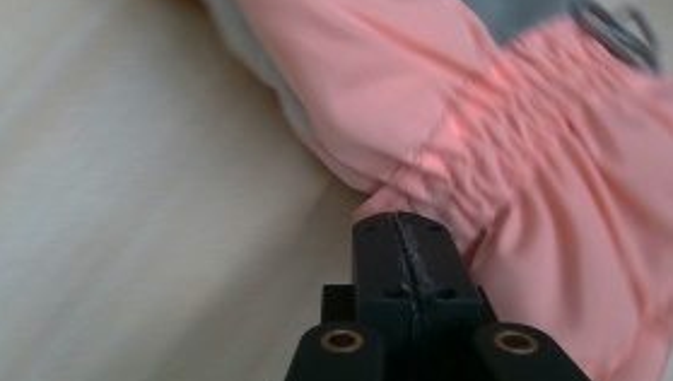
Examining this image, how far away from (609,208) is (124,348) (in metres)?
0.118

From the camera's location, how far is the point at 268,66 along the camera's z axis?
128 millimetres

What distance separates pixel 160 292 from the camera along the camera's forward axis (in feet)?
0.376

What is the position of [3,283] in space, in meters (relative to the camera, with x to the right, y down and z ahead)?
(-0.069, 0.019, 0.108)

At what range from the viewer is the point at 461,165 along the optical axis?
12.1 centimetres

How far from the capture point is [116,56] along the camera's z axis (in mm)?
130

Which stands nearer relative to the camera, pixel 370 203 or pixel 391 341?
pixel 391 341

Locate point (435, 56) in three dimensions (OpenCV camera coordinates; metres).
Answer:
(0.023, -0.032, 0.126)

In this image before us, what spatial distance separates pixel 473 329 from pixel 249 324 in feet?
0.188

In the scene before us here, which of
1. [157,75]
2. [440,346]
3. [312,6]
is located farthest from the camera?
[157,75]

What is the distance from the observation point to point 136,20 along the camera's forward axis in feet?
0.438

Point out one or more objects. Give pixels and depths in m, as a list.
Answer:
- pink fabric (515, 116): 0.134 m

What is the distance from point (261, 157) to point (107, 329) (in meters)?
0.052

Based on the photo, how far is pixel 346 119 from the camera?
107mm

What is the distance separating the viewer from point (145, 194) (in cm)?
12.1

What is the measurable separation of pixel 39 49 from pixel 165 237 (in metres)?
0.054

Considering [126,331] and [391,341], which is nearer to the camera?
[391,341]

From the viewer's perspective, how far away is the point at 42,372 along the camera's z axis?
10.5 cm
